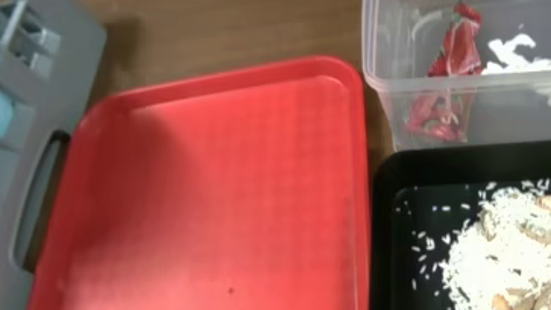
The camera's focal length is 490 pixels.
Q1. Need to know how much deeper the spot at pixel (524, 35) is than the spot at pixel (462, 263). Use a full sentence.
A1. The depth of the spot at pixel (524, 35) exceeds that of the spot at pixel (462, 263) by 7.9cm.

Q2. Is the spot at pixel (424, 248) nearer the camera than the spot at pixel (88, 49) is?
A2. yes

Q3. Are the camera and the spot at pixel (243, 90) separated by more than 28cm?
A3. yes

